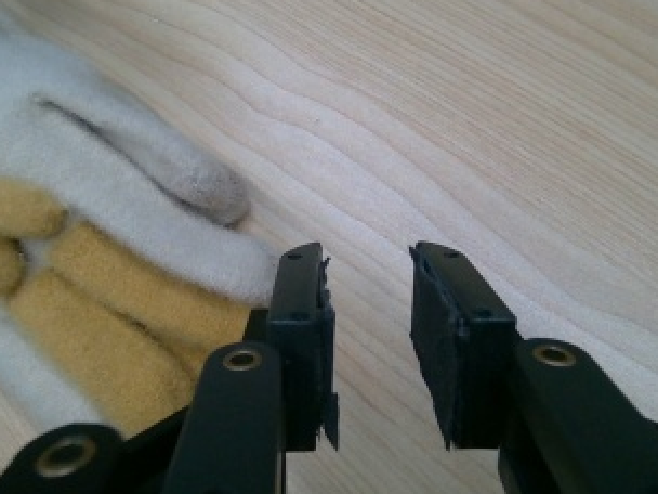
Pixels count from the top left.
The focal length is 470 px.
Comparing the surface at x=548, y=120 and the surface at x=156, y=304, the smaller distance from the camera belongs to the surface at x=156, y=304.
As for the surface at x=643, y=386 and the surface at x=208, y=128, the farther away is the surface at x=208, y=128.
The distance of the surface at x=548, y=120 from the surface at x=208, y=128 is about 5 inches.
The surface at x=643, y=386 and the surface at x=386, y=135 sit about 5 inches from each other.
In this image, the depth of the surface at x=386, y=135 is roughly 7 inches.
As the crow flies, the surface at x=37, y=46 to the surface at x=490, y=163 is 6 inches.
